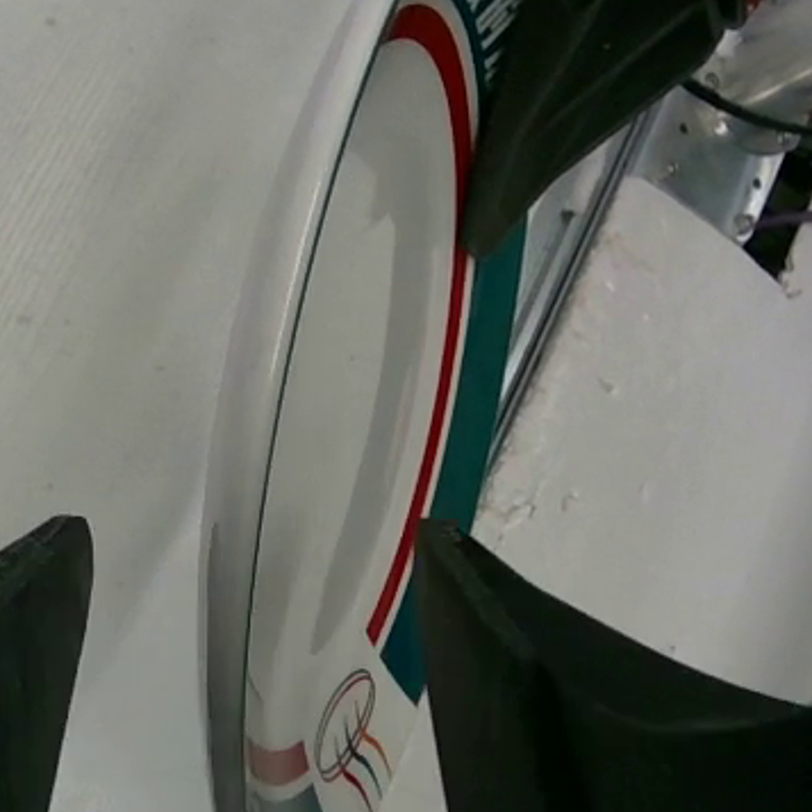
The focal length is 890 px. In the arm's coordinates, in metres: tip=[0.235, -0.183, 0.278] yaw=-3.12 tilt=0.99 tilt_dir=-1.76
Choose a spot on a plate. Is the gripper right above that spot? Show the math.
Plate: pixel (371, 335)
Going straight down, the gripper lands at: (97, 518)
Offset right in the image ≈ 0.045 m
Offset up in the image ≈ 0.046 m
Image right, in the arm's axes = (cos(yaw), sin(yaw)) = (cos(-3.12), sin(-3.12)) = (-1.000, -0.022)
Image up, in the arm's axes = (-sin(yaw), cos(yaw)) = (0.022, -1.000)
Move = offset right × image right + offset up × image up = 0.045 × (-1.000, -0.022) + 0.046 × (0.022, -1.000) = (-0.044, -0.047) m
Goal = tip + move = (0.235, -0.183) + (-0.044, -0.047) = (0.191, -0.230) m
Length of the move = √((-0.044)² + (-0.047)²) = 0.064 m
Lined up (within 0.02 m)? 0.064 ≥ 0.02, so no
